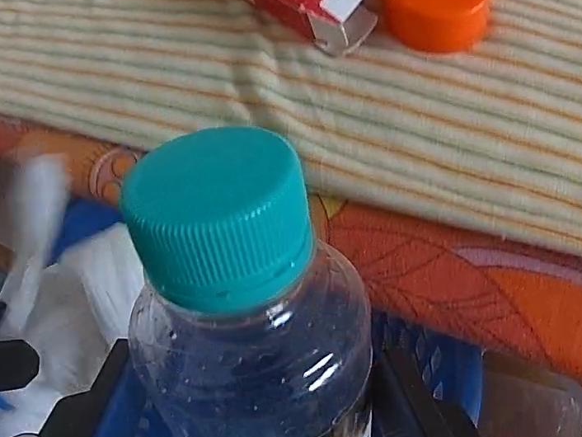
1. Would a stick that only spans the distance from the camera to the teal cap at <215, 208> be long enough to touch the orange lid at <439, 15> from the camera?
No.
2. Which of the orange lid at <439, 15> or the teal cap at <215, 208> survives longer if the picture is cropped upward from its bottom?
The orange lid.
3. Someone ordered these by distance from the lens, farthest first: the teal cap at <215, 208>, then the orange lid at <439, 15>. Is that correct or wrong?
Wrong.
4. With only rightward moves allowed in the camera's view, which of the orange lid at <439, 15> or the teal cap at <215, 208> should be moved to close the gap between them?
The teal cap.
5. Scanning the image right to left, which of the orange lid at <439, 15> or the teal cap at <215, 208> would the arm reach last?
The teal cap.
